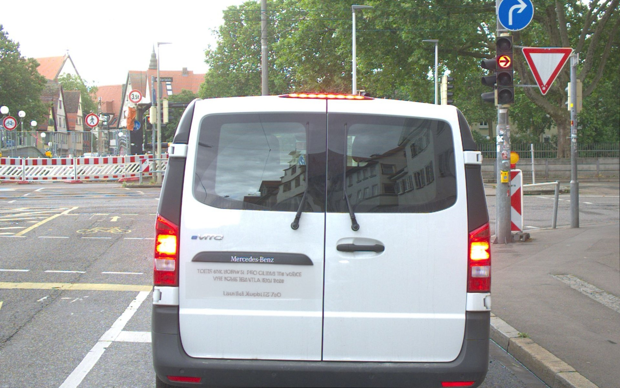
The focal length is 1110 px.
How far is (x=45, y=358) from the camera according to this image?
8.42 metres

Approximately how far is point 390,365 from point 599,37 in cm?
5041

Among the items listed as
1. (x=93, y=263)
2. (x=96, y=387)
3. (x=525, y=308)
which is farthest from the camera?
(x=93, y=263)

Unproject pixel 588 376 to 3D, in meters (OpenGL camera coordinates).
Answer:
(1.93, -1.27, -7.60)

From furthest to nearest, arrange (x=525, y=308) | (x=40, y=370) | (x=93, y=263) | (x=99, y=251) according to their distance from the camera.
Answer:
(x=99, y=251)
(x=93, y=263)
(x=525, y=308)
(x=40, y=370)

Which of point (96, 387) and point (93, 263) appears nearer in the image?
point (96, 387)

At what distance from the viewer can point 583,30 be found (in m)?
51.1

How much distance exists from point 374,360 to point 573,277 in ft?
27.5

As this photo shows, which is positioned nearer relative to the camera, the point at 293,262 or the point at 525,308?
the point at 293,262

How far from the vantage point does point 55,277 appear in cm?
1320

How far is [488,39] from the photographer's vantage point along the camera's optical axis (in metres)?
48.5

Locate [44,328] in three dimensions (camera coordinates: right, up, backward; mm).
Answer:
(-2355, -1222, -9883)

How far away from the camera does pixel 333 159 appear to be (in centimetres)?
573

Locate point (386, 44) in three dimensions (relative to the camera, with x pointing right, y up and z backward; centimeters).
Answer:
(319, 587, -4478)

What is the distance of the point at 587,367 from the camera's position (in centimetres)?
788

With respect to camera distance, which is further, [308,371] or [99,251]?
[99,251]

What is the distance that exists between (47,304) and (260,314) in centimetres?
598

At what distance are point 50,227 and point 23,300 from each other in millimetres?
9359

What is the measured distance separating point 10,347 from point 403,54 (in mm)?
43103

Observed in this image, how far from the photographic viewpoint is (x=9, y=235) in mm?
18619

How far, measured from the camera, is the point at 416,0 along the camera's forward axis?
4175 centimetres

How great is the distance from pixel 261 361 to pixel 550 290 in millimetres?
7094

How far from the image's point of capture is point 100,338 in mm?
9299
